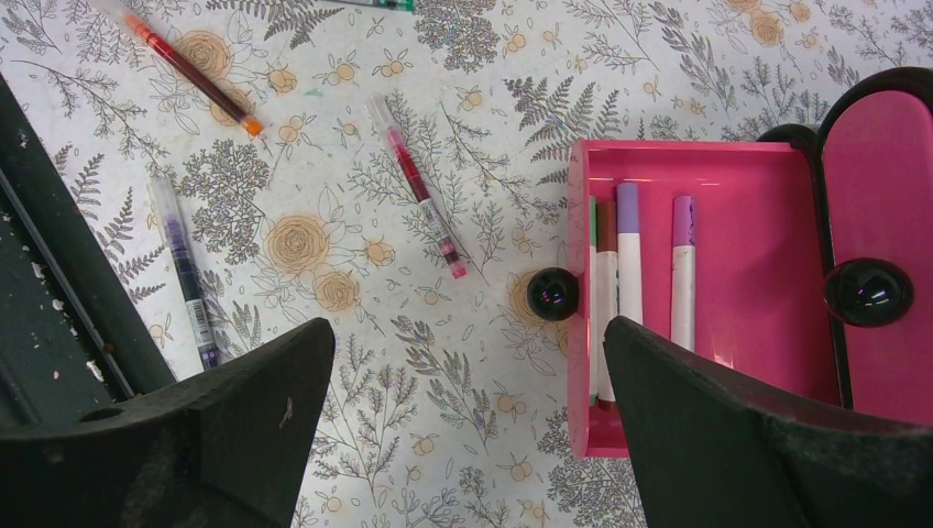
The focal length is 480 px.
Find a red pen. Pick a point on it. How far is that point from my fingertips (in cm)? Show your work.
Where the fingertips would meet: pixel (468, 328), depth: about 14.9 cm
Red pen: pixel (383, 121), depth: about 33.2 cm
Ahead = object depth - fingertip depth = 33.2 - 14.9 = 18.3 cm
Right of the fingertips: about -6.0 cm
Down from the fingertips: about -12.2 cm
Distance = sqrt(ahead^2 + right^2 + down^2) = sqrt(18.3^2 + (-6.0)^2 + (-12.2)^2) = 22.8 cm
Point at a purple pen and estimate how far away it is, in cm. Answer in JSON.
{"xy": [163, 193], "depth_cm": 30.5}
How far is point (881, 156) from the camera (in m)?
0.21
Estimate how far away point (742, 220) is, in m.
0.29
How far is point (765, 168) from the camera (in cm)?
27.8
